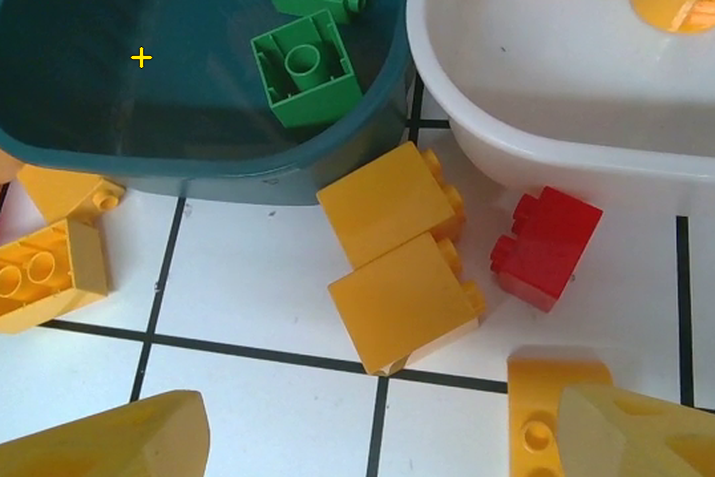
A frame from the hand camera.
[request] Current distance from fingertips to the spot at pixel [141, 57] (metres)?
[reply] 0.23 metres
